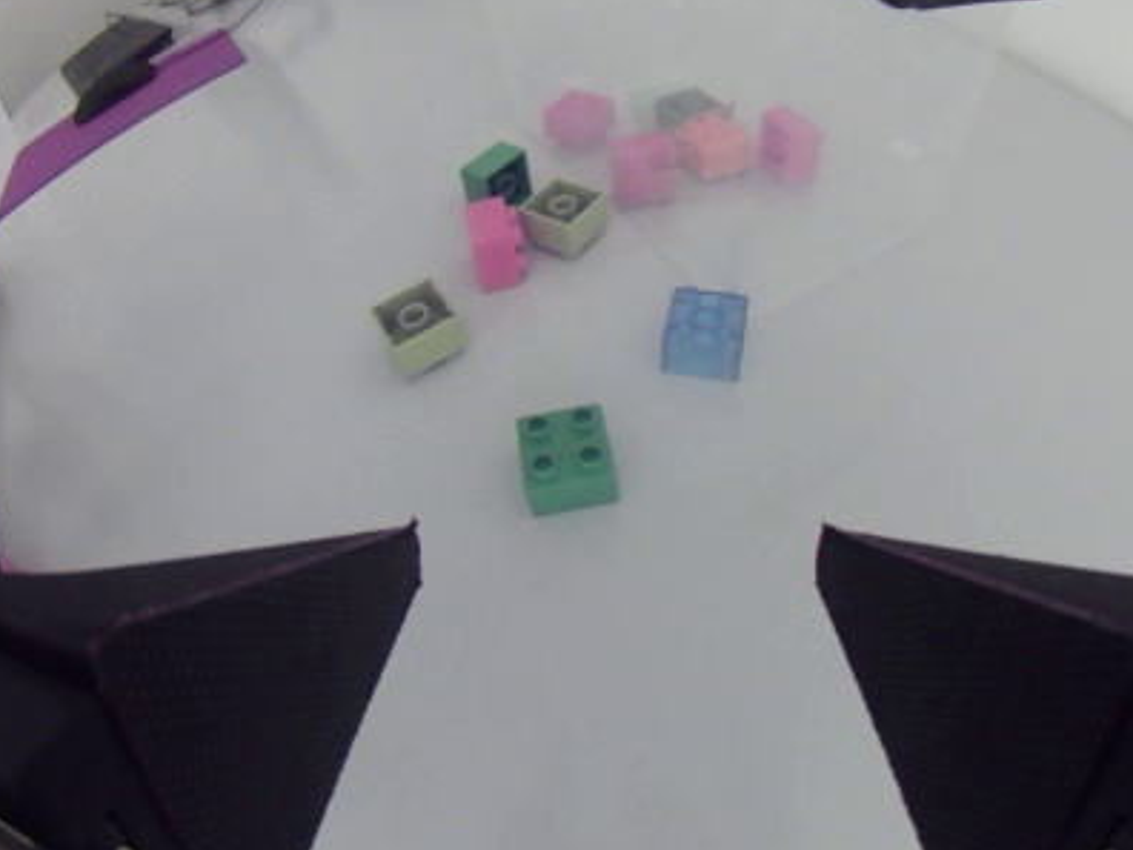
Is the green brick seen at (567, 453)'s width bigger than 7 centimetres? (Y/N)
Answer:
N
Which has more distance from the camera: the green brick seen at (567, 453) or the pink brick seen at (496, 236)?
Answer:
the pink brick
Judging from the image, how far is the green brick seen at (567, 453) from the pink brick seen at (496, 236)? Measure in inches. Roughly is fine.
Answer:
4 inches
